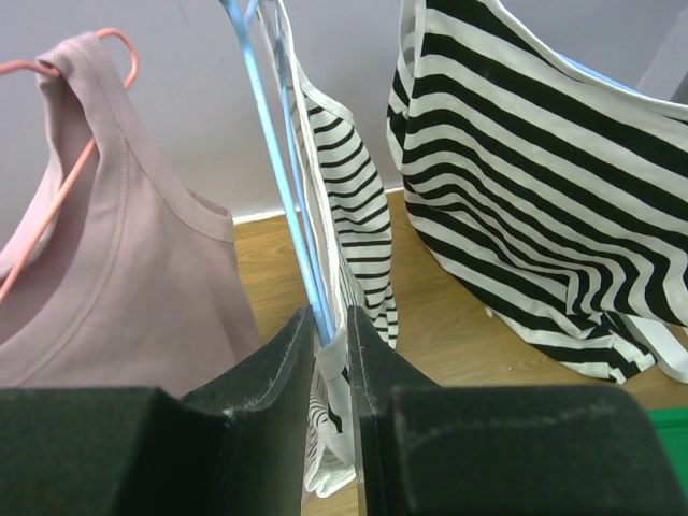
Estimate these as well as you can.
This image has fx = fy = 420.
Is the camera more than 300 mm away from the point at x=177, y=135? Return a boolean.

true

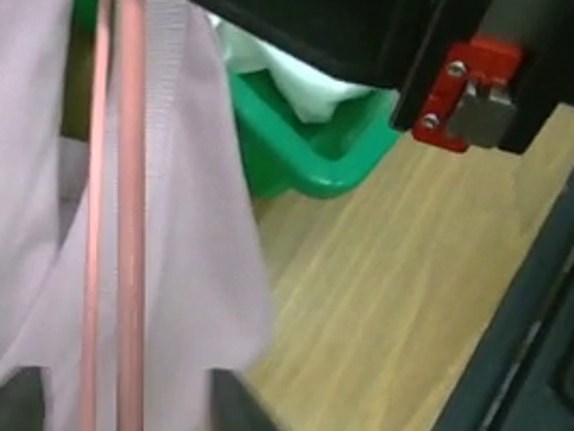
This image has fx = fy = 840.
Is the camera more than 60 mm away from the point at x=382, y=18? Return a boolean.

true

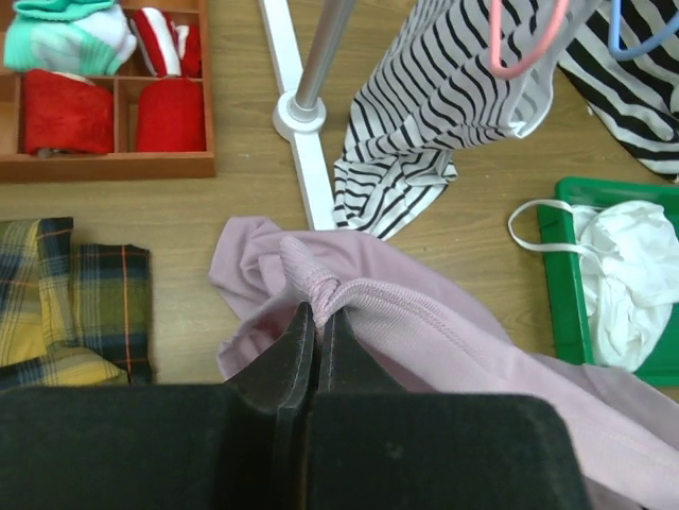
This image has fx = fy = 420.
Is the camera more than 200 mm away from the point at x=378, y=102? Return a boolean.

true

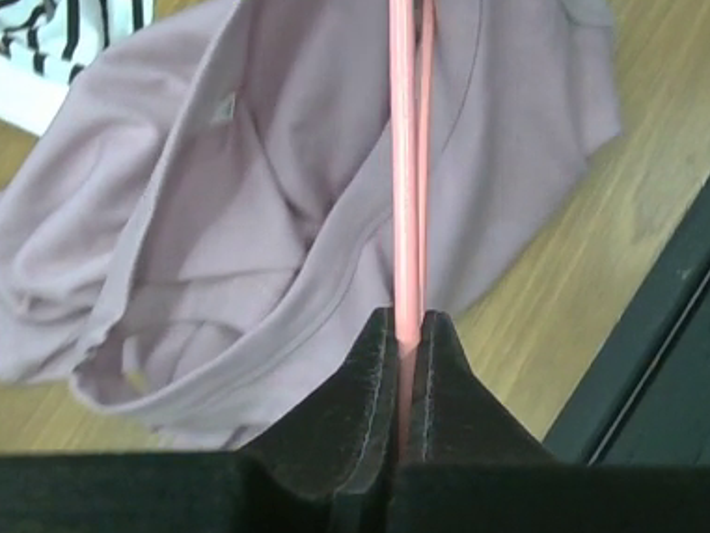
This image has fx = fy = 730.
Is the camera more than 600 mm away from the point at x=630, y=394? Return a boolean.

false

